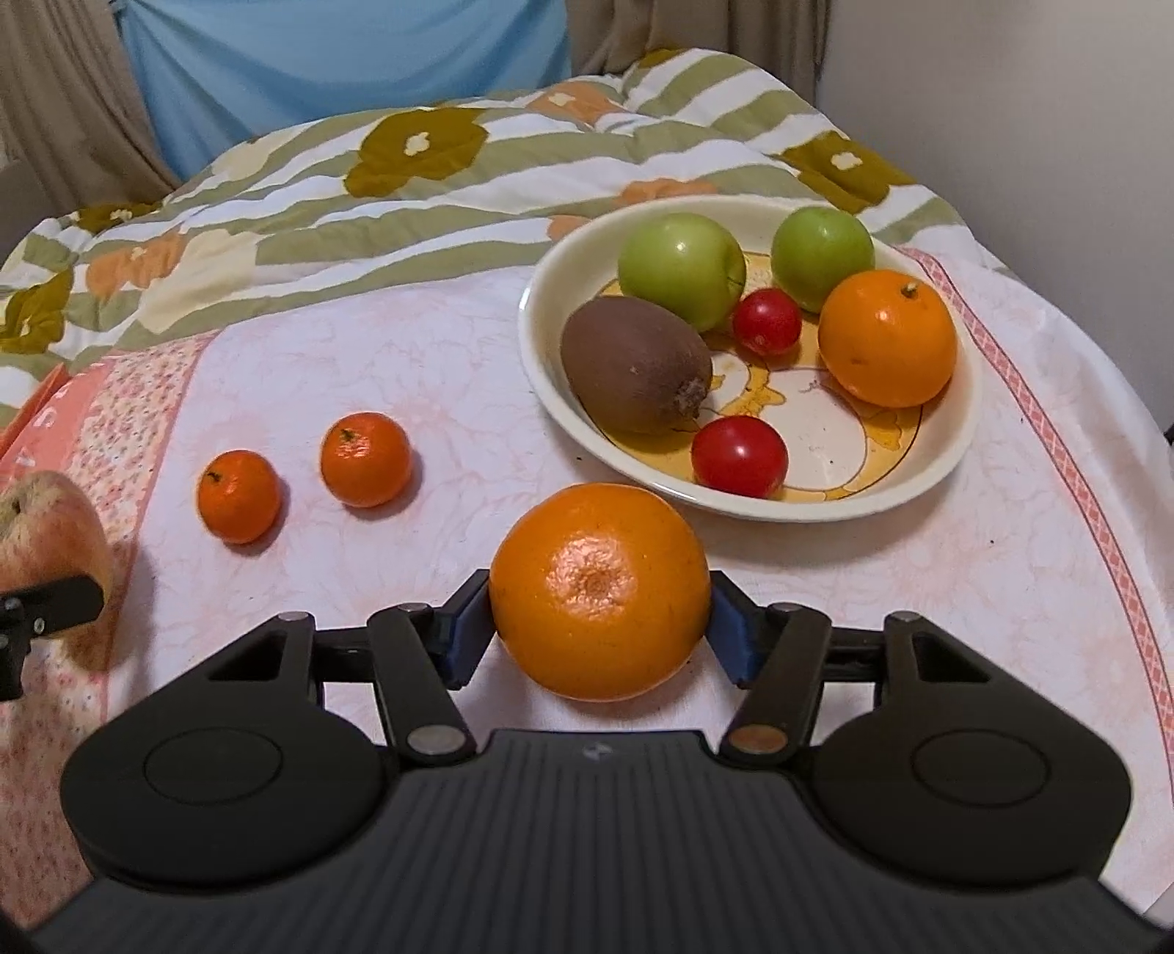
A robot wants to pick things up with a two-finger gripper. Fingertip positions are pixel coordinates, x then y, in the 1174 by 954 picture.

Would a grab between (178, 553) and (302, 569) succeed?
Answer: No

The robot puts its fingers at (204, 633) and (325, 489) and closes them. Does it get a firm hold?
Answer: No

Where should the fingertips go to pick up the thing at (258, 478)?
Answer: [[204, 559], [295, 456]]

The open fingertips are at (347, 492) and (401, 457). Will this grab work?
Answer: No

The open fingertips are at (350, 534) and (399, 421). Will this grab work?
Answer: Yes

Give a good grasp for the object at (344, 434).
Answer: [[313, 515], [435, 434]]

